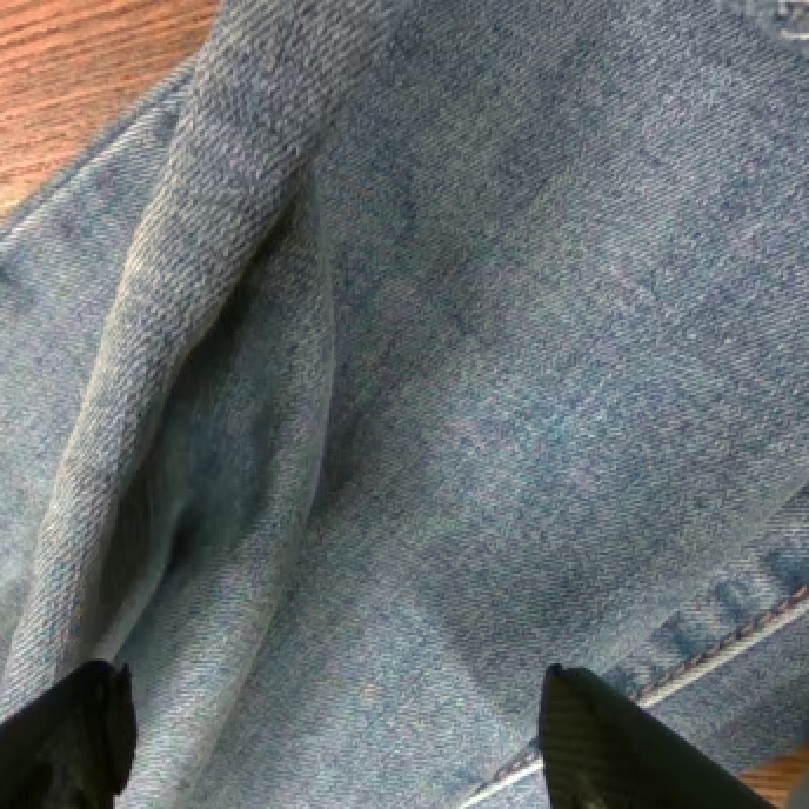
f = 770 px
What is the current distance between the fingertips and the denim at (471,368)? roughly 5.5 centimeters
